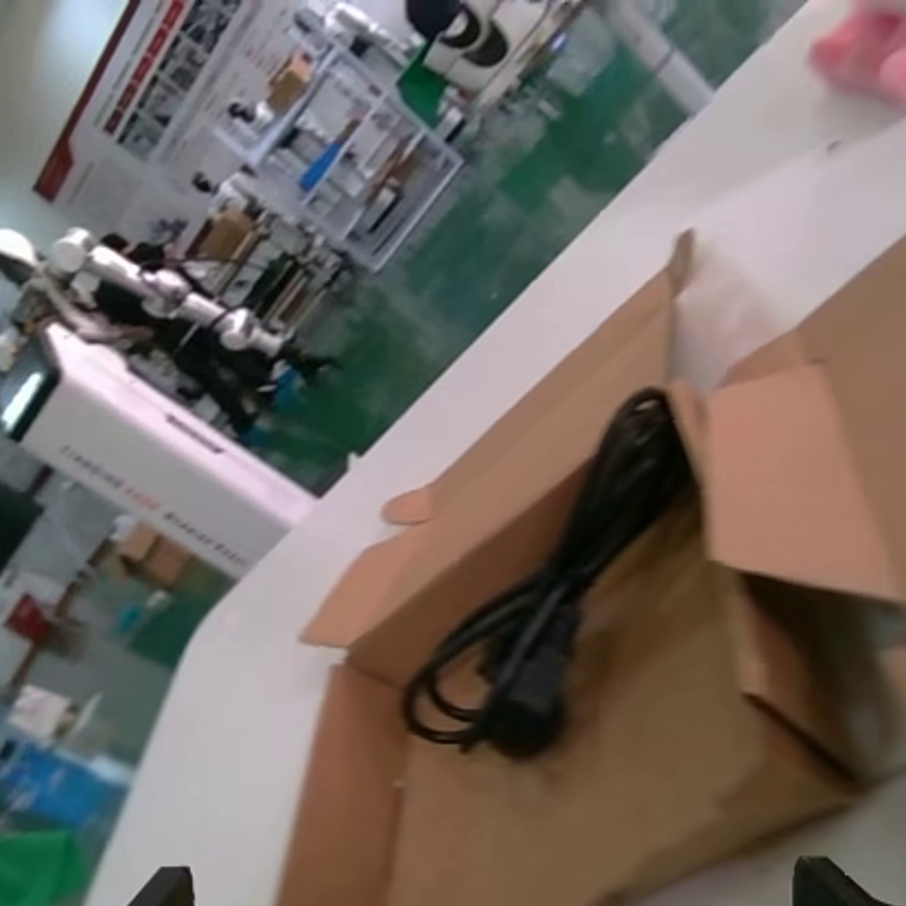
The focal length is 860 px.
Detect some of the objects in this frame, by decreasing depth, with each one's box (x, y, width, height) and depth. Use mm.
1. open cardboard box: [116, 523, 77, 66], 5388 mm
2. black round object: [464, 20, 46, 48], 1763 mm
3. black power cable: [403, 387, 289, 372], 357 mm

